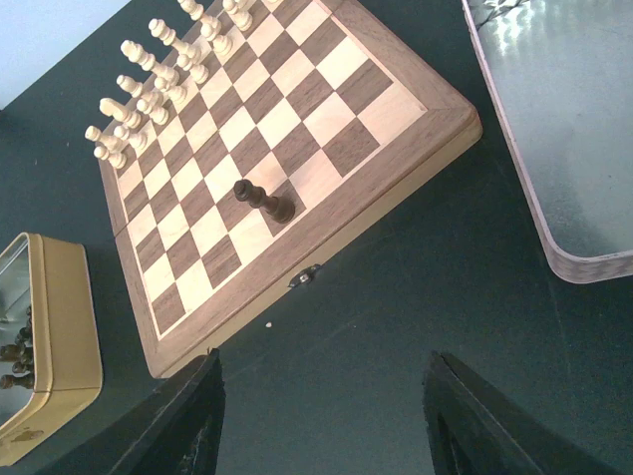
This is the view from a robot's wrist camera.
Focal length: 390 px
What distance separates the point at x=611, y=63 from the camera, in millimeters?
204
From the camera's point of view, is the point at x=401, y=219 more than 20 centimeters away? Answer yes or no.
yes
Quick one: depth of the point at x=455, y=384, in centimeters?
7.3
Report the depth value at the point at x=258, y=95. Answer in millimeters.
306
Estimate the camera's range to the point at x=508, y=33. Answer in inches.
9.3
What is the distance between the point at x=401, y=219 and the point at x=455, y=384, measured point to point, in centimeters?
17.8
